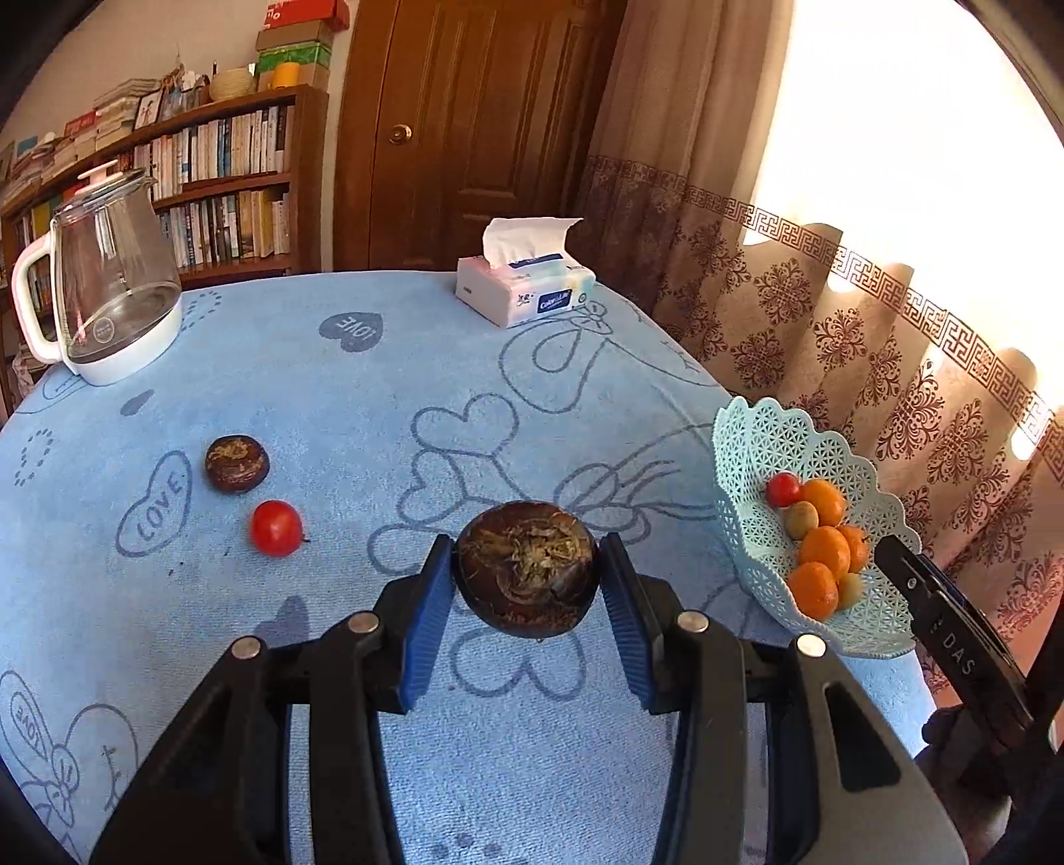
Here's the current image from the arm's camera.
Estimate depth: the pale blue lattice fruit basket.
Roughly 28.6 cm

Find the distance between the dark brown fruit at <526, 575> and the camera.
Roughly 10.1 cm

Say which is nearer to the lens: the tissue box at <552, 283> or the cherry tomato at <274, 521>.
The cherry tomato

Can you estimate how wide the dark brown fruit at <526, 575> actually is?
Roughly 3.8 cm

